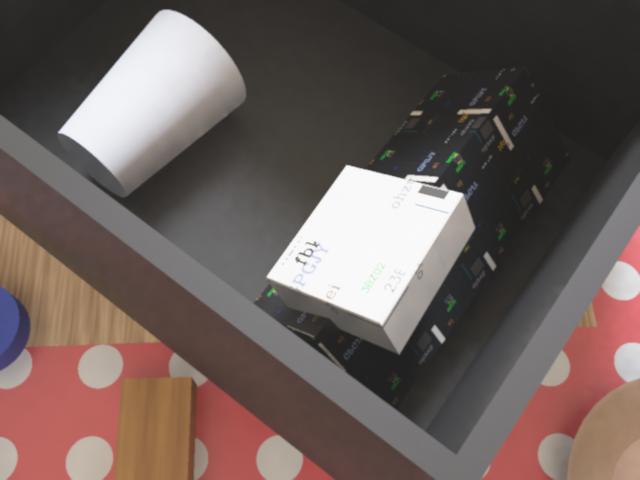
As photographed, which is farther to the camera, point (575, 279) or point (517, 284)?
point (517, 284)

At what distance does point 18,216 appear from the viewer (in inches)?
15.64

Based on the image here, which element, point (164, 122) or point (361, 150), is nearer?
point (164, 122)

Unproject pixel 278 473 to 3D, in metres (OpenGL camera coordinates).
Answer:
(-0.025, -0.138, -0.409)

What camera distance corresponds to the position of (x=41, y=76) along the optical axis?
513 mm

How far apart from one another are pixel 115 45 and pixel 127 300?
244mm

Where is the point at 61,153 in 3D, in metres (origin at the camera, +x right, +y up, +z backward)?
(-0.183, 0.061, -0.488)

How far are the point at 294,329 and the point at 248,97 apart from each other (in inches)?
8.71

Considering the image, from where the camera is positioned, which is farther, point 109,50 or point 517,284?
point 109,50

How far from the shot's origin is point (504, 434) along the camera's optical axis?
206mm

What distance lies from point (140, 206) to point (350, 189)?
0.177 metres

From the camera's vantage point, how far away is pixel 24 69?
0.511 meters

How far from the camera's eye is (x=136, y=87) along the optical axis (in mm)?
423

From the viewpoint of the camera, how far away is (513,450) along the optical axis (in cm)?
41.7

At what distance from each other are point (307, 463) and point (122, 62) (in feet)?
0.894

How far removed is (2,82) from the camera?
0.501 m

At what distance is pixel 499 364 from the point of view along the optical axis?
25.9 centimetres
